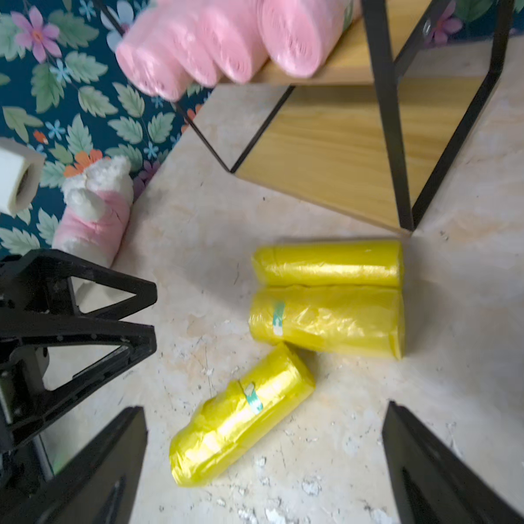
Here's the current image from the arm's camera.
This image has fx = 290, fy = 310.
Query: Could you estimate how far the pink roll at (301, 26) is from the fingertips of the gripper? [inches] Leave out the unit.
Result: 7.3
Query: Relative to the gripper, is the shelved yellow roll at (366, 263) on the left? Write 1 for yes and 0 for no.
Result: 0
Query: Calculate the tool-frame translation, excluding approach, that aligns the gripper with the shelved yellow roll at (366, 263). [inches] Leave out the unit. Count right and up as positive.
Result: (3.7, -1.3)
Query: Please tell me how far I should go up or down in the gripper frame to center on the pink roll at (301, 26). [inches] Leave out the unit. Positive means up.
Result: 4.8
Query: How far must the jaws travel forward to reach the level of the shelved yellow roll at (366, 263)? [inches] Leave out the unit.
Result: 6.5
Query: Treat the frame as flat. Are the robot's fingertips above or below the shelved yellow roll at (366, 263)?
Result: below
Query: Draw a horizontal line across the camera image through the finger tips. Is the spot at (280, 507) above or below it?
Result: below
